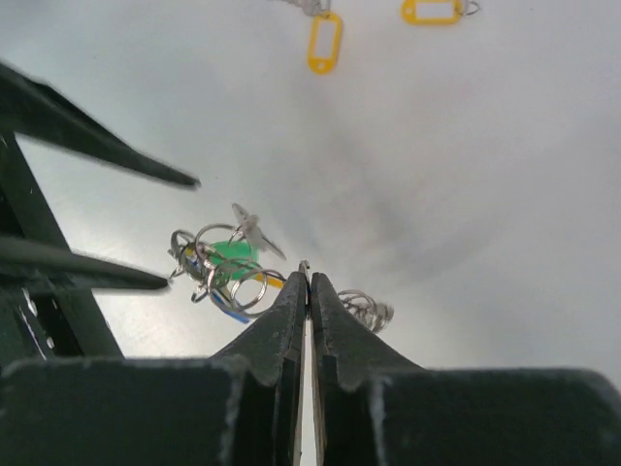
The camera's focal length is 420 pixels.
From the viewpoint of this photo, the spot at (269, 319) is 9.9 cm away.
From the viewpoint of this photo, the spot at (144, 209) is 31.4 cm away.
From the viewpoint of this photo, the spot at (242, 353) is 7.9 cm away.
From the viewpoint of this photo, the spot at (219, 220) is 31.4 cm away.
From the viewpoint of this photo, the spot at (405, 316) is 31.3 cm away.
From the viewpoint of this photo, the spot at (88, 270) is 14.4 cm away.
